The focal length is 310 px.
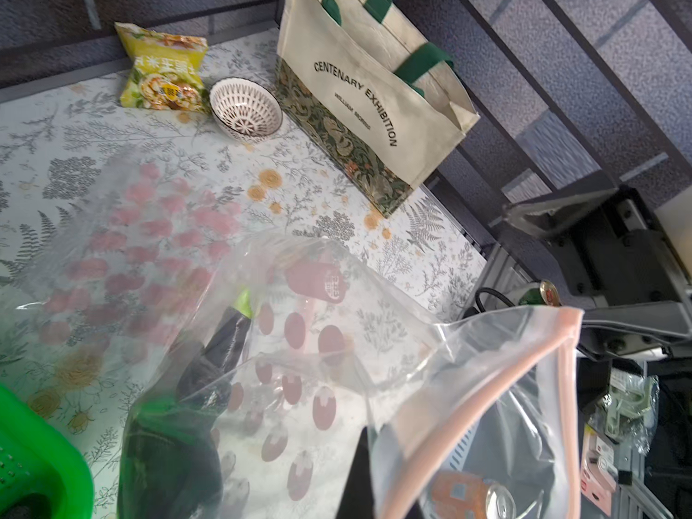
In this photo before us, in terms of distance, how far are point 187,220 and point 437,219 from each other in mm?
501

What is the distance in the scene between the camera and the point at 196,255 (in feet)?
1.554

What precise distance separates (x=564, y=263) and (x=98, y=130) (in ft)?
2.028

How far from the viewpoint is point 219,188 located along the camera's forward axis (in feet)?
1.728

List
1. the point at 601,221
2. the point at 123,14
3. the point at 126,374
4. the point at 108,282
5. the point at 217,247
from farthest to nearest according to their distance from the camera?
1. the point at 123,14
2. the point at 217,247
3. the point at 108,282
4. the point at 126,374
5. the point at 601,221

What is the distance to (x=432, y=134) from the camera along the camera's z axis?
1.624 feet

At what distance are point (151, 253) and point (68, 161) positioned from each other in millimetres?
157

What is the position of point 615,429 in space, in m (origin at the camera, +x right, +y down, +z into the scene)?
(0.558, 0.329, 0.587)

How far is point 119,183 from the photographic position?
470mm

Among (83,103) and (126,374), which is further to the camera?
(83,103)

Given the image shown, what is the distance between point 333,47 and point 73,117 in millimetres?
384

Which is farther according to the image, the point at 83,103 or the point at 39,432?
the point at 83,103

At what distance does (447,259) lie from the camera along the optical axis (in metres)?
0.671

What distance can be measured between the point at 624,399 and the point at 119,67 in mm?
1140

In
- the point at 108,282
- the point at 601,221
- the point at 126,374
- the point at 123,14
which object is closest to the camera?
the point at 601,221

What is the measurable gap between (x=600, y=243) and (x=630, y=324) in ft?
0.224

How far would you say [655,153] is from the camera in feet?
1.566

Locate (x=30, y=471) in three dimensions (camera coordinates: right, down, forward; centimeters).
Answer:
(-30.8, 19.6, 33.3)

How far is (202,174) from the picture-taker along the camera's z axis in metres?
0.524

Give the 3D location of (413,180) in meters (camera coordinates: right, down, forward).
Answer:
(0.129, -0.138, 0.576)

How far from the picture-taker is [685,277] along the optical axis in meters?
0.180

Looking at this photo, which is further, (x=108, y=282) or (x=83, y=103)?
(x=83, y=103)

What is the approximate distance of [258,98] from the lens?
57.0cm
